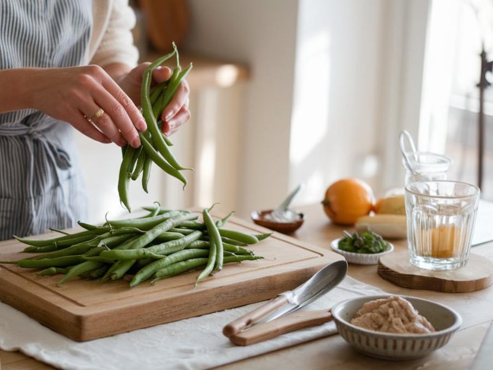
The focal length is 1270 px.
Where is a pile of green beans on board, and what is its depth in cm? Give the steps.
Position in the image: (140, 248)
Edges: (1, 261), (269, 233)
Size in pixels = √((269 − 1)² + (261 − 233)²) = 269 px
Actual size ≈ 34.6 cm
Distance = focal length × actual size / size in pixels = 1270 × 34.6 / 269 = 163.4 cm
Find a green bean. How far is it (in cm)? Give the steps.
Position in the image: (152, 116)
Edges: (149, 66), (156, 163)
Size in pixels = √((156 − 149)² + (163 − 66)²) = 97 px
Actual size ≈ 13.0 cm
Distance = focal length × actual size / size in pixels = 1270 × 13.0 / 97 = 170.2 cm
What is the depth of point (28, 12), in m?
1.87
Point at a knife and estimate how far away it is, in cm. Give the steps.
Position in the image: (293, 298)
Edges: (222, 334), (346, 270)
Size in pixels = √((346 − 222)² + (334 − 270)²) = 140 px
Actual size ≈ 17.0 cm
Distance = focal length × actual size / size in pixels = 1270 × 17.0 / 140 = 154.2 cm
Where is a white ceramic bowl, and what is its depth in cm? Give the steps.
Position in the image: (396, 341)
Edges: (337, 329), (454, 330)
Size in pixels = √((454 − 337)² + (330 − 329)²) = 117 px
Actual size ≈ 13.0 cm
Distance = focal length × actual size / size in pixels = 1270 × 13.0 / 117 = 141.1 cm
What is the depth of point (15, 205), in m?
1.87
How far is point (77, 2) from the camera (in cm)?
191.8
